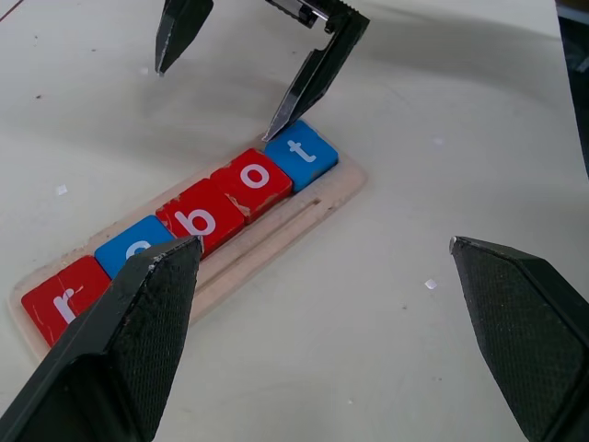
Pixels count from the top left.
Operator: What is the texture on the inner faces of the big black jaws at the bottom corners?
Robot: They have a fine, rough, grid-like texture.
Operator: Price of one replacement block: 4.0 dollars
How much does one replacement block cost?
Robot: 4.0 dollars
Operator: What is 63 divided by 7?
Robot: 9
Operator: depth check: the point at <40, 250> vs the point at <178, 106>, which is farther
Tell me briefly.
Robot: The point at <178, 106> is further away.
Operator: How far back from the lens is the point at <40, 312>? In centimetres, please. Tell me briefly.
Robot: Estimated at 14.7 cm.
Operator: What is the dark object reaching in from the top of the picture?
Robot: It is a black mechanical gripper with two pointed fingers.
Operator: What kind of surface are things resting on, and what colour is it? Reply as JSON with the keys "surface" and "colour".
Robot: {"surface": "tabletop", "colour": "light grey"}
